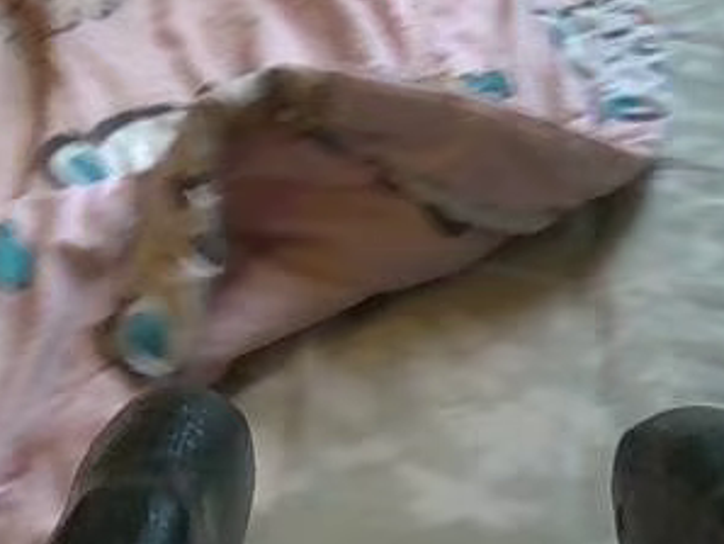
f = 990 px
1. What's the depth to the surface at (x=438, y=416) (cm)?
50.6 cm
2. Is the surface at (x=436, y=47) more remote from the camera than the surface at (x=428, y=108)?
Yes
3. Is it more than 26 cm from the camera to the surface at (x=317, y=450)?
Yes
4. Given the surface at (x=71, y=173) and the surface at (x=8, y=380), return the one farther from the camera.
The surface at (x=71, y=173)
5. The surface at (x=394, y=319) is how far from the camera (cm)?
56.2 cm
